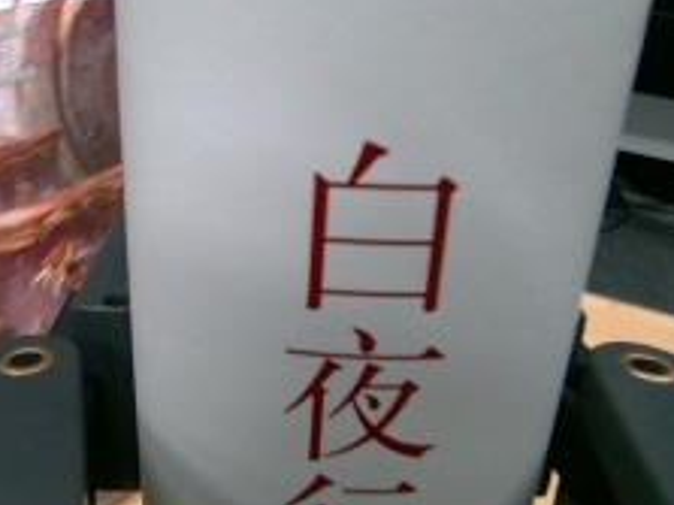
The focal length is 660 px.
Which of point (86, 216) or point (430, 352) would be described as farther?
point (86, 216)

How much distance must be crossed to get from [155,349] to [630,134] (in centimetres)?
184.0

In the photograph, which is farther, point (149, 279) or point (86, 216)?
point (86, 216)

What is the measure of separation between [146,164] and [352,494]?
1.56 inches

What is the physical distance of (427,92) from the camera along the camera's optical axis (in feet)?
0.17

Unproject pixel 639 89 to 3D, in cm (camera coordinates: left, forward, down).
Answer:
(-76.3, 178.7, -42.0)

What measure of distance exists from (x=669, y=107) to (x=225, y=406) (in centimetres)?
183.0

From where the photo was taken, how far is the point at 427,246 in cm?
5.9

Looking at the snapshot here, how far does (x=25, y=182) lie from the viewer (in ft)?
0.81

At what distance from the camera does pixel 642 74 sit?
5.797ft

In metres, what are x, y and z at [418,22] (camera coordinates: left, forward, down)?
(-0.006, 0.051, -0.018)

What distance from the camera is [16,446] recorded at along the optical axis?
5.7 centimetres

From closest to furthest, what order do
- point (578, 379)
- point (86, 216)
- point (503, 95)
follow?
point (503, 95), point (578, 379), point (86, 216)

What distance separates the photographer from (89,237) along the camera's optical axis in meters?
0.27

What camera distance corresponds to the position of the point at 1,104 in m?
0.24

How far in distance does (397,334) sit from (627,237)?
1963mm

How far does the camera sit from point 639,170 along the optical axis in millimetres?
2058

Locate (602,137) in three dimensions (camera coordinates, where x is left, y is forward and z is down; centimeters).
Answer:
(-2.3, 6.0, -1.0)

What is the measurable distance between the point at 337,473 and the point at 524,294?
0.03 metres

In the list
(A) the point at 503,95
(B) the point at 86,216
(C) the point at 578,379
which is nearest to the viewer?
(A) the point at 503,95

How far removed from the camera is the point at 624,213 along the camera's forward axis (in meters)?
1.99

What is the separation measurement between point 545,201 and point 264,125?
0.03 m
